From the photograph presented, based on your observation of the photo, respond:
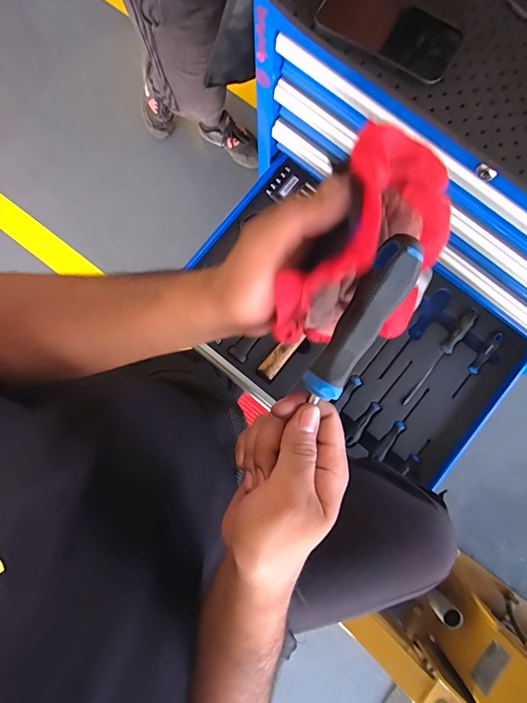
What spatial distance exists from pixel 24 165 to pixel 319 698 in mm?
2211

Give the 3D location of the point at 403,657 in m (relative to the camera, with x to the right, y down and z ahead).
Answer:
(0.420, 0.921, 1.130)

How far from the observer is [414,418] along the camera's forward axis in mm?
679

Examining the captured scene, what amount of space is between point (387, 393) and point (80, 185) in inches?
64.39

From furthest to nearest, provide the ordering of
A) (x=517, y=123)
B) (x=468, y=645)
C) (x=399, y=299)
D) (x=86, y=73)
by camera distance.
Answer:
(x=86, y=73)
(x=468, y=645)
(x=517, y=123)
(x=399, y=299)

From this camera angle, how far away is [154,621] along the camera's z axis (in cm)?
23.7

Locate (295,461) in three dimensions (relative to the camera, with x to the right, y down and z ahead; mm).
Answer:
(19, 67, 228)

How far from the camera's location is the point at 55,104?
56.46 inches

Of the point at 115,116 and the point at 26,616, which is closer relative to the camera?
the point at 26,616

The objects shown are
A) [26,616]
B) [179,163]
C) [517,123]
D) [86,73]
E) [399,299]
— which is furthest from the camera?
[179,163]

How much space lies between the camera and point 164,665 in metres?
0.23

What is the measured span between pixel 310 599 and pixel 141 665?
29.6 cm

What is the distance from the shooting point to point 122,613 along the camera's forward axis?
21.8 centimetres

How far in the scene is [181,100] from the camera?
0.92 meters

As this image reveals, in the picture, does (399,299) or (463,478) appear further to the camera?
(463,478)

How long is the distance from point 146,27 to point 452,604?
1.68m

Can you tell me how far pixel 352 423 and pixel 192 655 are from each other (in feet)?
1.56

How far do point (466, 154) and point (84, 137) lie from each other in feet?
5.26

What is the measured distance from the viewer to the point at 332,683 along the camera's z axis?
1.20 meters

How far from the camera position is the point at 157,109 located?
1.38 m

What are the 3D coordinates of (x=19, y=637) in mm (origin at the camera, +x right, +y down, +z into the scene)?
(-108, 126, 166)

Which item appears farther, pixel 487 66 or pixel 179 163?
pixel 179 163

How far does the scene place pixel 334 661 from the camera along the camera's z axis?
121.1cm
